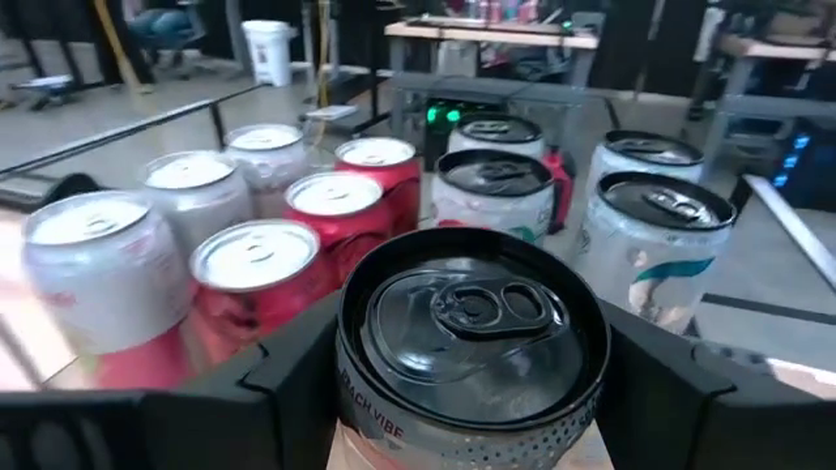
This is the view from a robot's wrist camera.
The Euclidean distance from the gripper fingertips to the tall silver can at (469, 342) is 21 mm.
